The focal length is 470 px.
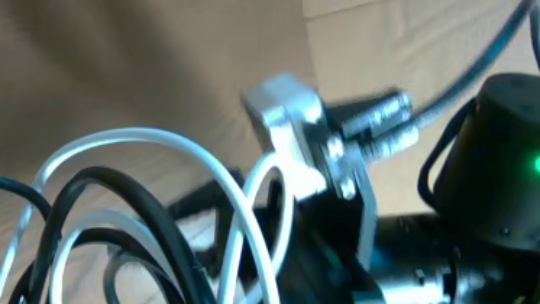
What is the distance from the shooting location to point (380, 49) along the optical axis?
2.752 feet

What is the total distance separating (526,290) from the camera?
242mm

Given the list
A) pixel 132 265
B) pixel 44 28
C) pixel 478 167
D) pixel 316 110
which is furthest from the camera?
pixel 132 265

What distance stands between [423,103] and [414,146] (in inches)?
2.96

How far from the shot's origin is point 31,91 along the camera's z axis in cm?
28.7

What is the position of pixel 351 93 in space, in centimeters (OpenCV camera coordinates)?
(14.1, -10.3, 87.2)

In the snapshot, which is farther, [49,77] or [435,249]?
[49,77]

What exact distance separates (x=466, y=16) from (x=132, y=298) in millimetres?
686

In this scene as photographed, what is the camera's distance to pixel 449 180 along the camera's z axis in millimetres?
221

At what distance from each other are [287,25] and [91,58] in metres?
0.47

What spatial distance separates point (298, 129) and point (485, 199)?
0.299 ft

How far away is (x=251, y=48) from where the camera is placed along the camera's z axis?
0.62 meters

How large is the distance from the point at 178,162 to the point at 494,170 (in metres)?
0.29

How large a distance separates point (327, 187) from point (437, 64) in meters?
0.68

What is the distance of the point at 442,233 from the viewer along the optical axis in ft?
0.78

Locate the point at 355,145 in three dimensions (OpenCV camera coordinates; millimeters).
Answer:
(33, -2, 193)

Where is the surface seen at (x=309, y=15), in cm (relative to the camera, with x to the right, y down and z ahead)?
(6.5, -23.8, 85.1)

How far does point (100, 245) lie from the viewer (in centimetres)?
32.7

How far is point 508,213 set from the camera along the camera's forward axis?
209 millimetres

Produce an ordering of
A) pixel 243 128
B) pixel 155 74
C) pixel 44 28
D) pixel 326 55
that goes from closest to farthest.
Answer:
pixel 44 28, pixel 155 74, pixel 243 128, pixel 326 55

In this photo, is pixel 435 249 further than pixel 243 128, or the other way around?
pixel 243 128

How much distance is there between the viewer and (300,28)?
822mm

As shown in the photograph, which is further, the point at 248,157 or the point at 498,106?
the point at 248,157
